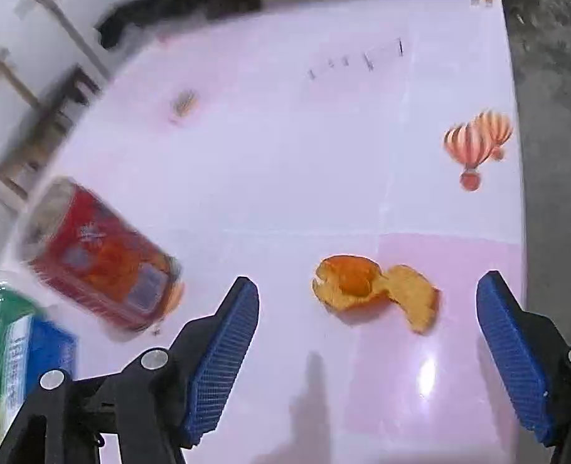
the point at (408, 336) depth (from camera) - 15.8 cm
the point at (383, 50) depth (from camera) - 26.9 cm
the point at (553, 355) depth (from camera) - 6.8 cm
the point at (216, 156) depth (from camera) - 29.6 cm
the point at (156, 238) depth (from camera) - 27.8 cm
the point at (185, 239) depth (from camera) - 26.2 cm
